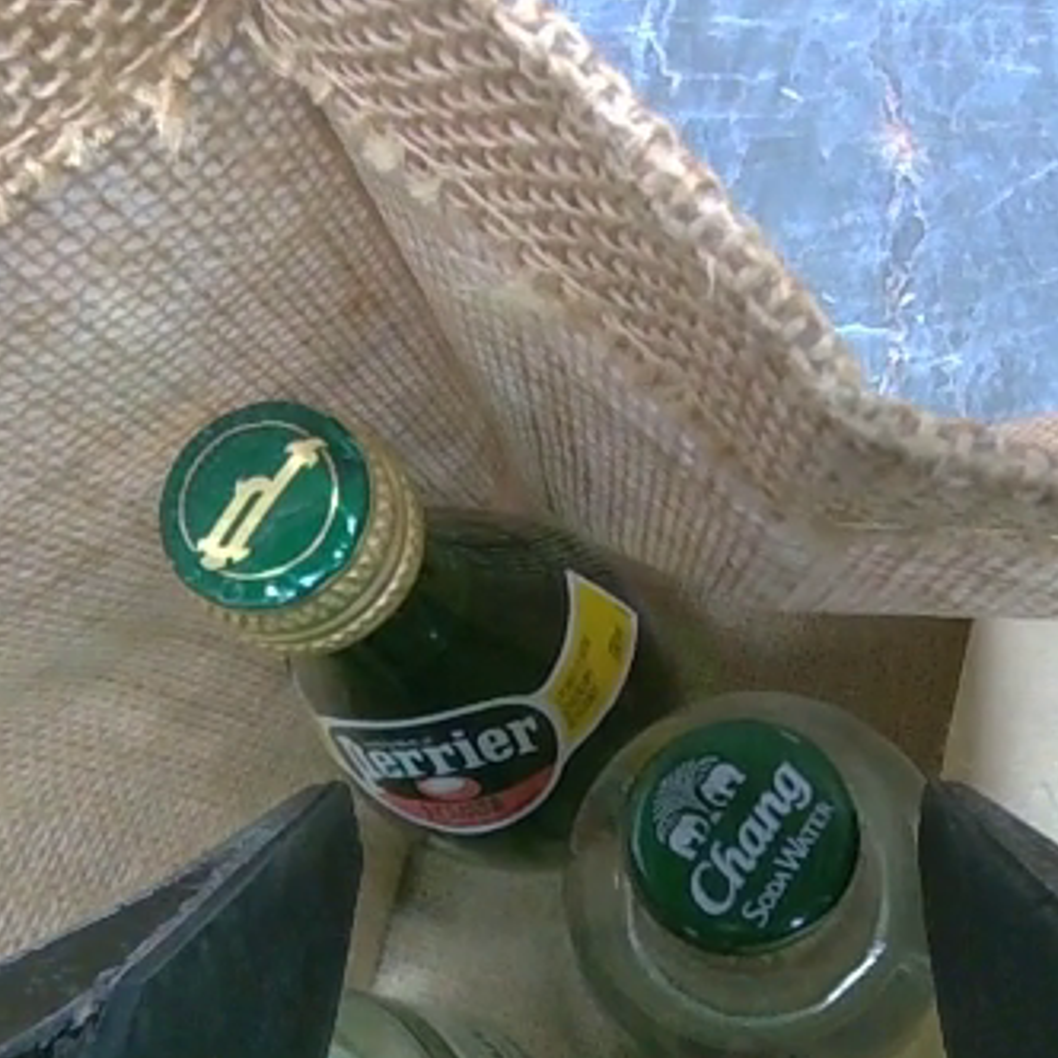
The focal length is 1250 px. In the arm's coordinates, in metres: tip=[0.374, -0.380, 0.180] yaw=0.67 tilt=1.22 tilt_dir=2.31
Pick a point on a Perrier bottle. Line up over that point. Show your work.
Perrier bottle: at (297, 521)
Going straight down, the gripper lands at: (756, 940)
Error right in the image ~ -0.028 m
Error up in the image ~ 0.024 m
Image right, in the arm's axes = (cos(yaw), sin(yaw)) = (cos(0.67), sin(0.67)) = (0.784, 0.621)
Image up, in the arm's axes = (-sin(yaw), cos(yaw)) = (-0.621, 0.784)
Move = error right * image right + error up * image up = -0.028 * (0.784, 0.621) + 0.024 * (-0.621, 0.784) = (-0.037, 0.001) m
Goal = tip + move = (0.374, -0.380) + (-0.037, 0.001) = (0.337, -0.379) m
Distance to move = sqrt((-0.037)**2 + 0.001**2) = 0.037 m
Lined up before moving (within 0.02 m)? 0.037 >= 0.02, so no
